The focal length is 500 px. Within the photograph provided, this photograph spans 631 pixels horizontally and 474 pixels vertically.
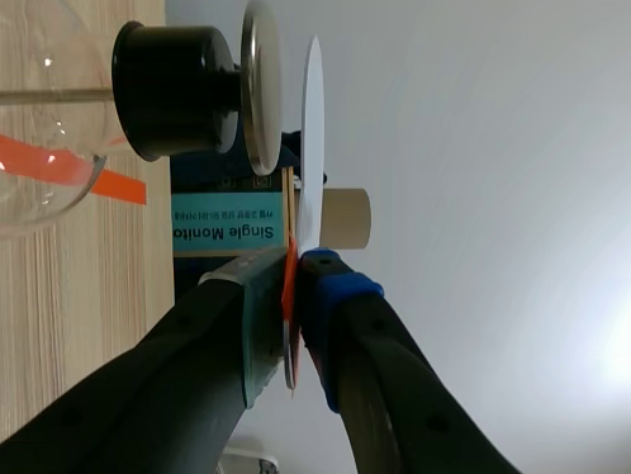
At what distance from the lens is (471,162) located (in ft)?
3.60

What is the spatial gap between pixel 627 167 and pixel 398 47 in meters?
0.60

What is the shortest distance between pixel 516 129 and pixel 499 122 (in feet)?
0.14

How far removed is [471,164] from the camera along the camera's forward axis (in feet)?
3.61

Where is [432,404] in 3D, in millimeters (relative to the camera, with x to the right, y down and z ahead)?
(16, 24, 68)

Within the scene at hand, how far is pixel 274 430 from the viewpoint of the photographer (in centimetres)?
201.7

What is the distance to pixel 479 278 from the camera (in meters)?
1.34

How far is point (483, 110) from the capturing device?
3.319 ft

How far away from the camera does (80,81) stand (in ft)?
0.45

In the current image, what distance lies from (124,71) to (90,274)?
0.24 meters

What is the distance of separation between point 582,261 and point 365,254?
579mm

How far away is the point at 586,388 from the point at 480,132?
1174 mm

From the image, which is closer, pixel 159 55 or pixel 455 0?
pixel 159 55

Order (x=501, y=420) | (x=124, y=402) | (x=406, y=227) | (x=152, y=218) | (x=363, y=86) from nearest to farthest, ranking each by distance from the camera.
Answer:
(x=124, y=402) < (x=152, y=218) < (x=363, y=86) < (x=406, y=227) < (x=501, y=420)

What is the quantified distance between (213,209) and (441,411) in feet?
1.73

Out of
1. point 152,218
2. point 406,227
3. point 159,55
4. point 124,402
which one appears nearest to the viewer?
point 124,402

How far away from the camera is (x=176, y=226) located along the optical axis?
56.9 centimetres

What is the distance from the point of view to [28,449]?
2.32 inches

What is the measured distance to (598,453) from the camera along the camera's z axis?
6.669 feet

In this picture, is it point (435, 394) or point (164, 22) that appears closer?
point (435, 394)

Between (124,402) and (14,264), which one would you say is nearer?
(124,402)

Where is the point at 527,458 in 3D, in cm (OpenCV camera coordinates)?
(94.1, 98.2, 210.2)

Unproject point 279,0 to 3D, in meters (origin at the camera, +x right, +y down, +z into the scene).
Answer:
(-0.063, -0.418, 0.891)
